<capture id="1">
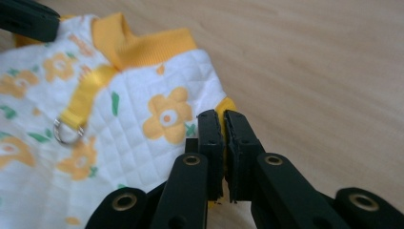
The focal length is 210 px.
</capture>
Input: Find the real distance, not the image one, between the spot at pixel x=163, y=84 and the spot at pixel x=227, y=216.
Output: 74 millimetres
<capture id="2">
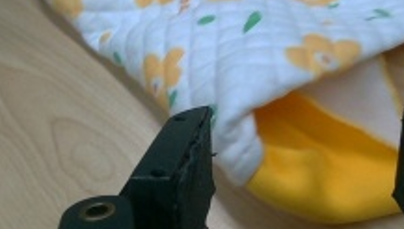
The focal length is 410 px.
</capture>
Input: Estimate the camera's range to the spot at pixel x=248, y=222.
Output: 153 millimetres
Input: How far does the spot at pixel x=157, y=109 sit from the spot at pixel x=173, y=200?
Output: 124 millimetres
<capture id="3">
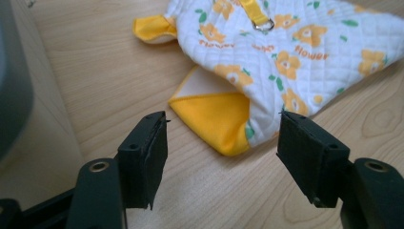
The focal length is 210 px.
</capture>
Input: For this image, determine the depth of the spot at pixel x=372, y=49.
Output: 175 millimetres
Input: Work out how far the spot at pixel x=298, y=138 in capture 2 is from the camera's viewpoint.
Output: 158 millimetres
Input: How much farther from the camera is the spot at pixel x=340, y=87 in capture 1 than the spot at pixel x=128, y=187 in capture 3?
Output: 71 millimetres
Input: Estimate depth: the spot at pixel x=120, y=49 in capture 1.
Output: 136 millimetres
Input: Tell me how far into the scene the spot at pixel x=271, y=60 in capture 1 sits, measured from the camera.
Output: 160 millimetres
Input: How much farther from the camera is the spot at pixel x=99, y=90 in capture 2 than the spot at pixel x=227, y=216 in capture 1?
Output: 102 millimetres
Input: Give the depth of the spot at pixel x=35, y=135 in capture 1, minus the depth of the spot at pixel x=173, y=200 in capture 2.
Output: 47 millimetres
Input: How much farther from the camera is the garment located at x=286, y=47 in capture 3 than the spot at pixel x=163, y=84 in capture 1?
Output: 86 millimetres
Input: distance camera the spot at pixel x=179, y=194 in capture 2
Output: 73 millimetres
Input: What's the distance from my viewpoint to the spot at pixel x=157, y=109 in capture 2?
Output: 194 millimetres
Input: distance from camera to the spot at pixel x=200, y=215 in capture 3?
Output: 127 millimetres
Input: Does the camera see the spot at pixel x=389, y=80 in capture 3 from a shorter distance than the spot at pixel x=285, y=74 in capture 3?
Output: no
